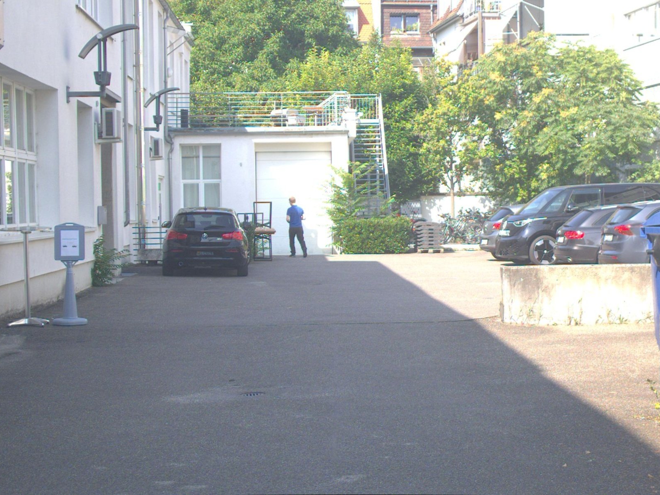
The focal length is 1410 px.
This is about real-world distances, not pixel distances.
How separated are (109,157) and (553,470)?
17.9 metres

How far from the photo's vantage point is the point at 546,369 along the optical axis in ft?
41.3

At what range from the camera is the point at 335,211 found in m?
45.6

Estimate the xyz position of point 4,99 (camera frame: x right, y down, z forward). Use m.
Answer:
(-3.76, -1.69, 16.34)

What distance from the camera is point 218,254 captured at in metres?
28.8

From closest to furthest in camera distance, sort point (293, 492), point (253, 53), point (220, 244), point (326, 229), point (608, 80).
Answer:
point (293, 492) < point (220, 244) < point (326, 229) < point (608, 80) < point (253, 53)

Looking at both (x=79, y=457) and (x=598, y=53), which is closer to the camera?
(x=79, y=457)

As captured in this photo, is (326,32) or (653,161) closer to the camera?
(653,161)

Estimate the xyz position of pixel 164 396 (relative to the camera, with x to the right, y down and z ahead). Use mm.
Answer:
(-1373, 1226, 11766)

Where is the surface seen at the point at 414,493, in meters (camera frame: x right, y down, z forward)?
(0.44, 1.29, 7.45)

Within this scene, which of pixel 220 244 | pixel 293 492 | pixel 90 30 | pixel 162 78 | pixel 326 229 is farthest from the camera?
pixel 326 229

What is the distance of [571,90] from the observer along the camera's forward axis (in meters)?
51.2

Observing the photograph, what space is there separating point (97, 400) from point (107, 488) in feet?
13.1

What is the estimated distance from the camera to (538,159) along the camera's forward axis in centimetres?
5153

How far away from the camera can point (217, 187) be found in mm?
45175

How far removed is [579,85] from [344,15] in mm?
26460

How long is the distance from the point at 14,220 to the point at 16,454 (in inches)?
394

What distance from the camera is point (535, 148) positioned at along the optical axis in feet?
167

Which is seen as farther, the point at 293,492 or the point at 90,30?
the point at 90,30

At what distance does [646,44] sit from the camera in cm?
5472

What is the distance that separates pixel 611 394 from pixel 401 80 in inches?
1804

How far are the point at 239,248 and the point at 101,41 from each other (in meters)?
6.05

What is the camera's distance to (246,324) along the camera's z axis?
56.7ft
